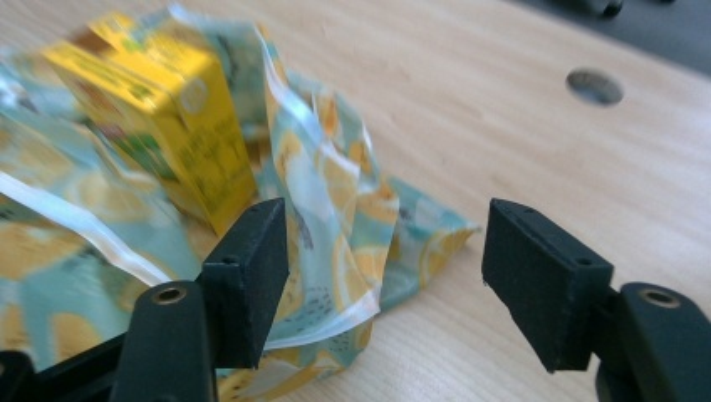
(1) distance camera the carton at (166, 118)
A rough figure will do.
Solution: 149 millimeters
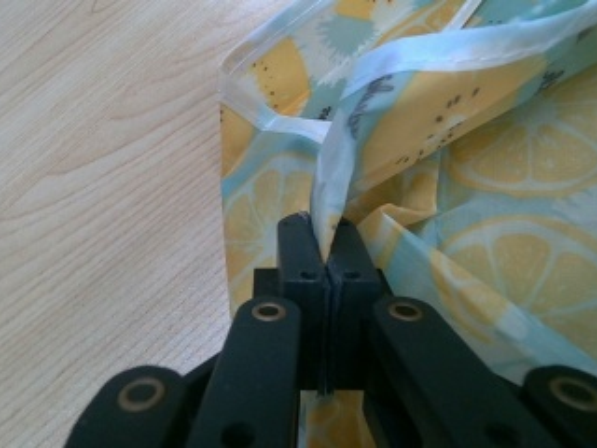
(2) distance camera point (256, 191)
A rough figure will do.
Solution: 113 millimeters
